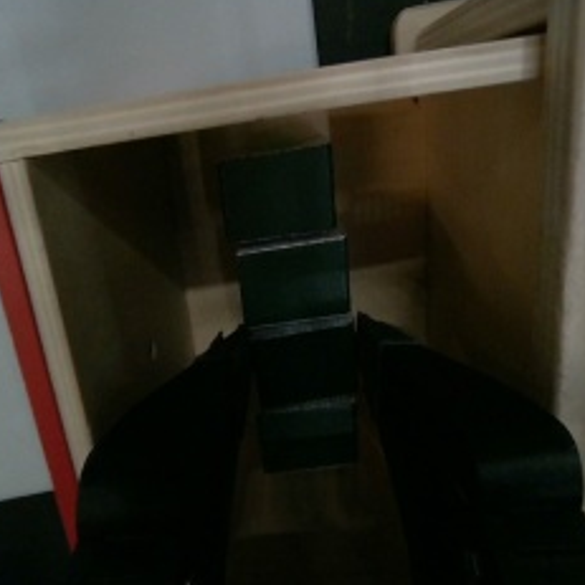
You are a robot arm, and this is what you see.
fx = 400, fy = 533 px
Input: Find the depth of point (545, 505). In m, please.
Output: ~0.072m
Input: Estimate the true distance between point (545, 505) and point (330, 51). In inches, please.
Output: ~4.9in
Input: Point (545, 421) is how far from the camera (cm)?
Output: ~7.7cm
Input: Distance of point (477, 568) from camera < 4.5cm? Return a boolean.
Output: false
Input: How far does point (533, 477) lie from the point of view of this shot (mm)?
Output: ~72mm
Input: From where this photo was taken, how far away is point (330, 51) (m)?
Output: ~0.147m
